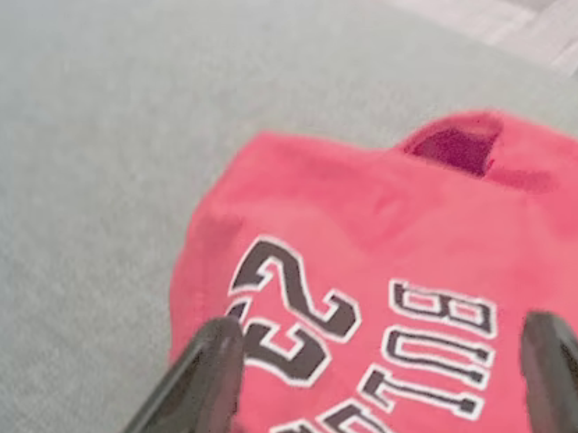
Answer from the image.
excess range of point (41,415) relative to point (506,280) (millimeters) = 51
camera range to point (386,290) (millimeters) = 151
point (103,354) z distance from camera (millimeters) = 218
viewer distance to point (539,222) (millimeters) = 171
